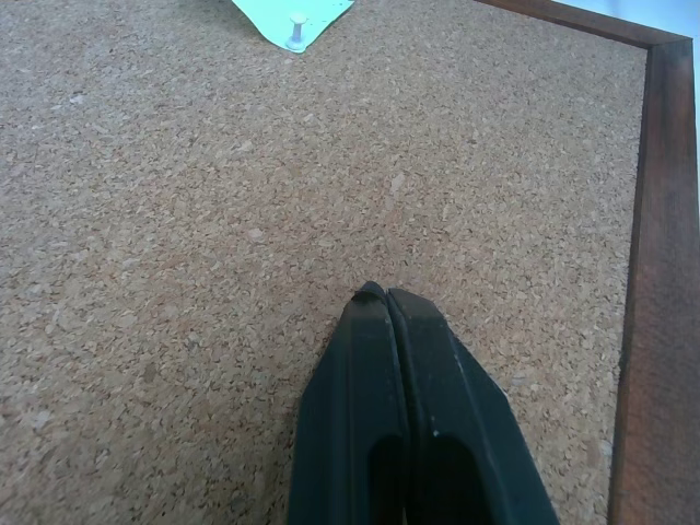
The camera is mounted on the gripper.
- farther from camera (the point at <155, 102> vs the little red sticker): not in the image
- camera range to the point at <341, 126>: 0.142 m
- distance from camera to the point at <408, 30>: 0.184 m
